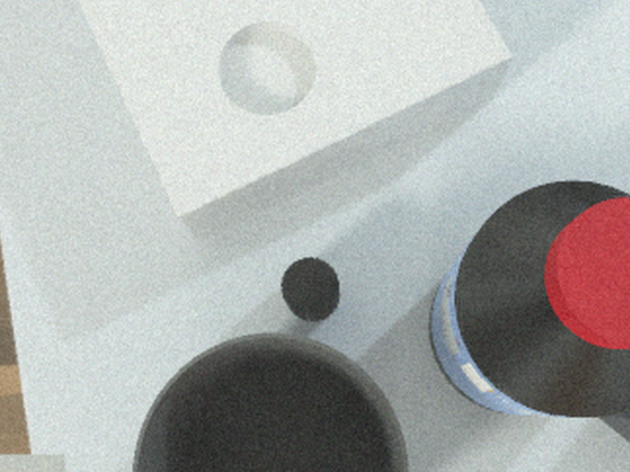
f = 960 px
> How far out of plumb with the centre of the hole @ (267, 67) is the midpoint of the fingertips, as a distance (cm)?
12.8 centimeters.
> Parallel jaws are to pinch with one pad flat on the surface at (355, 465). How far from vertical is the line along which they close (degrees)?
0°.
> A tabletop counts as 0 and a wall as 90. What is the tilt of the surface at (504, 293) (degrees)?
61°.
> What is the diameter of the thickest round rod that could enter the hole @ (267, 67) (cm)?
3.3 centimeters.
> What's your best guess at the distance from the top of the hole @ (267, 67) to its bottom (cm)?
0.8 centimeters.
